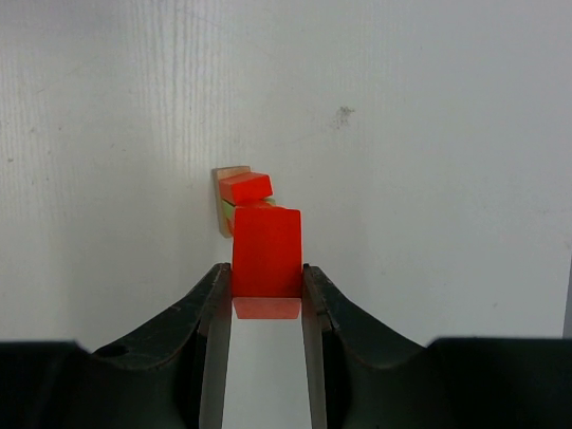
<question>If I'm looking through this camera, how far away is the spot at (424, 125)?</question>
<answer>0.361 m</answer>
<question>I want to know how far the spot at (293, 336) is from the spot at (153, 146).</question>
<answer>0.191 m</answer>
<question>What depth does the camera see the spot at (147, 310) at?</question>
<answer>0.312 m</answer>
<question>If I'm looking through this camera, how far away is the spot at (324, 150)?</question>
<answer>0.337 m</answer>
<question>What's the range from the camera to the spot at (49, 134)?</question>
<answer>0.275 m</answer>
<question>What's the depth to the spot at (293, 336)?</question>
<answer>0.352 m</answer>
<question>Find the real distance, not the image one, between the spot at (373, 273) and the spot at (49, 134).</question>
<answer>0.276 m</answer>
